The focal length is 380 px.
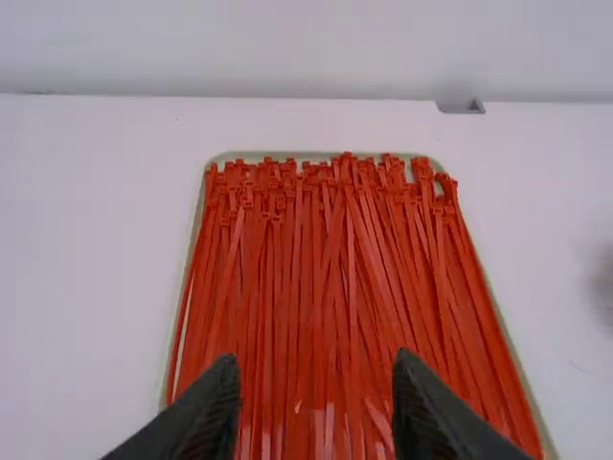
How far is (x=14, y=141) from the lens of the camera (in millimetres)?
422

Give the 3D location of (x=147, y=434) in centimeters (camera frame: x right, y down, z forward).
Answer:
(-2.6, 3.1, 5.8)

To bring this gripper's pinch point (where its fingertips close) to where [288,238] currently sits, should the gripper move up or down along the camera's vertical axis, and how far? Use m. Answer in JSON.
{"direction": "up", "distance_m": 0.030}

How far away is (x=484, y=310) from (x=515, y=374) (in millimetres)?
53

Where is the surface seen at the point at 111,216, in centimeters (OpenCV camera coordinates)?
(-19.7, -1.7, 36.0)

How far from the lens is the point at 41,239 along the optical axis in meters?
0.34

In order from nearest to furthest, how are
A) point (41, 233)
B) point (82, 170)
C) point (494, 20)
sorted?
point (41, 233) < point (82, 170) < point (494, 20)

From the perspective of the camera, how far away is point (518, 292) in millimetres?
333

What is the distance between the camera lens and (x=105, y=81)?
19.59 inches

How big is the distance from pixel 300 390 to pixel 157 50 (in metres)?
0.45

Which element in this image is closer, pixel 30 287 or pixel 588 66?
pixel 30 287

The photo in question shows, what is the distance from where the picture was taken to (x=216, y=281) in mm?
315

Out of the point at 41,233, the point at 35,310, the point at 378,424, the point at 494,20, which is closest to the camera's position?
the point at 378,424

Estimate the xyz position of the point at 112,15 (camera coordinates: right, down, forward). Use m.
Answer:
(-0.240, -0.258, 0.439)

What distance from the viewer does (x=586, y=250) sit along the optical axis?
368 mm

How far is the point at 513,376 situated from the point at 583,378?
6.1cm

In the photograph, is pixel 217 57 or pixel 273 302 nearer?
pixel 273 302

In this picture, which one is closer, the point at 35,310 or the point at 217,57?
the point at 35,310

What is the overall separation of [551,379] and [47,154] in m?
0.53

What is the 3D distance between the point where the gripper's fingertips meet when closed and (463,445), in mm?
46

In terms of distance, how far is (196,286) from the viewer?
0.31 m

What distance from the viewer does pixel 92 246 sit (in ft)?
1.10

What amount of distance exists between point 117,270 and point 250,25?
13.07 inches

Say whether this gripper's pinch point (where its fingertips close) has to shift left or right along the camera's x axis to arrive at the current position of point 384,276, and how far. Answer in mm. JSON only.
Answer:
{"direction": "right", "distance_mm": 59}

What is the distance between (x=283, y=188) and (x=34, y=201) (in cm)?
24.7

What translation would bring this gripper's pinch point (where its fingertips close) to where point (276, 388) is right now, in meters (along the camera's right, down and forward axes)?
(-0.027, 0.073, 0.165)

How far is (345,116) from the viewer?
0.49 m
